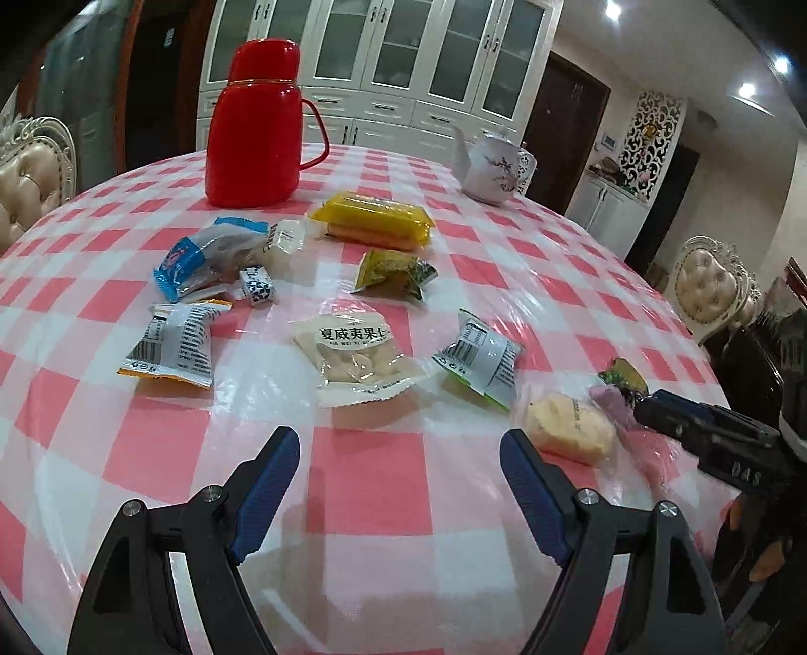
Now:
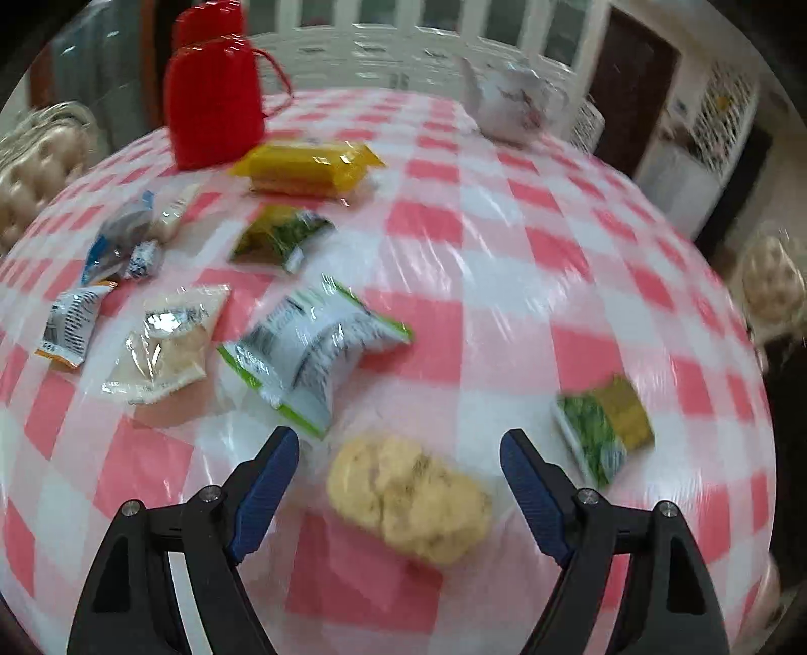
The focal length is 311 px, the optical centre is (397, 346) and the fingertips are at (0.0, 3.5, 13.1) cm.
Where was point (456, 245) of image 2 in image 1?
[506, 288]
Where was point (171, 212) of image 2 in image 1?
[283, 242]
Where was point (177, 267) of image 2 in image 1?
[298, 295]
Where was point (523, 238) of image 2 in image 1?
[540, 282]
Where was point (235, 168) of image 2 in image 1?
[314, 212]
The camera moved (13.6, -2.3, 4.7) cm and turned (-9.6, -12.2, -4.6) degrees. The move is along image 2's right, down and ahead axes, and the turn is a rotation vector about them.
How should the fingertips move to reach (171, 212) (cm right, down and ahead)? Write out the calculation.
Match in image 1: (283, 242)
Lens distortion: too large to triangulate
Depth by eye ≈ 17.1 cm
Right of the camera ≈ -16.9 cm
Down from the camera ≈ -10.1 cm
Offset = (right, down, depth) - fingertips = (-16.9, -10.1, 17.1) - (0.0, 3.5, 13.1) = (-16.9, -13.6, 4.0) cm
Between the fingers? no
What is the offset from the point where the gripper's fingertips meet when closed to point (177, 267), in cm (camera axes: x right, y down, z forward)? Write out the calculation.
Match in image 1: (298, 295)
Lens distortion: too large to triangulate
Depth by eye ≈ 17.6 cm
Right of the camera ≈ -15.7 cm
Down from the camera ≈ -5.7 cm
Offset = (right, down, depth) - fingertips = (-15.7, -5.7, 17.6) - (0.0, 3.5, 13.1) = (-15.7, -9.2, 4.5) cm
Between the fingers? no
